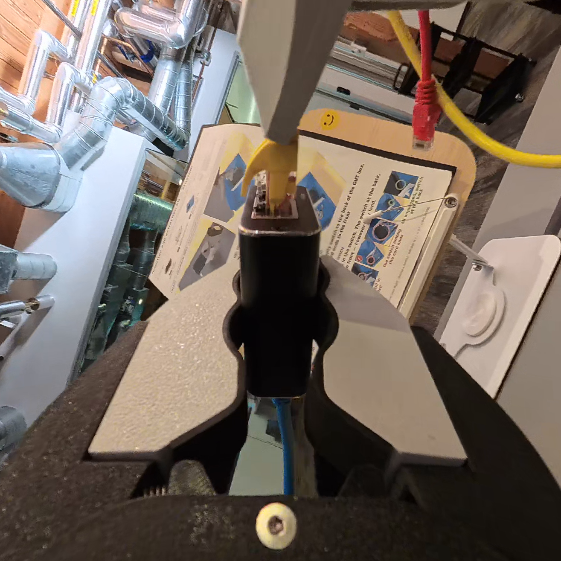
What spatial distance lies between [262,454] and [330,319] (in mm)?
5333

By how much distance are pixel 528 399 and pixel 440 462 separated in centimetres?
37.0

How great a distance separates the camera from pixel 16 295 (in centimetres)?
288.7

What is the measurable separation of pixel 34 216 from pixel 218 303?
11.144 feet

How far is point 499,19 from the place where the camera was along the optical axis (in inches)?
124.09

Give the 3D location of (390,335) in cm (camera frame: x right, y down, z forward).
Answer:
(2.9, 1.5, 9.0)

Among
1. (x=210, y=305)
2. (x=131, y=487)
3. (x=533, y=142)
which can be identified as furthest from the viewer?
(x=533, y=142)

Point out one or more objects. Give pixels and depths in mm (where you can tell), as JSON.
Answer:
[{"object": "black switch", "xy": [279, 301], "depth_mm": 97}, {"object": "blue cord", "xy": [286, 447]}]

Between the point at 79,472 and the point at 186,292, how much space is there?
55 mm

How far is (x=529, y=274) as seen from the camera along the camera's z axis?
1.339 feet

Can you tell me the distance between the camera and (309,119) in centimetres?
44.7

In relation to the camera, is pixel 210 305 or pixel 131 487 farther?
pixel 210 305

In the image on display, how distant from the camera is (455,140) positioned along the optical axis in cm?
38.4

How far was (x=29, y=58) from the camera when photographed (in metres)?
2.315

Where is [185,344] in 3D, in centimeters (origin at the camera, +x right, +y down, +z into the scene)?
(-2.4, 1.6, 8.6)

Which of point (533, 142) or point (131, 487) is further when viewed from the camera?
point (533, 142)

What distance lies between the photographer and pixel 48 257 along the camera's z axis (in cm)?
276.0

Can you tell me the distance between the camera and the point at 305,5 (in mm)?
57
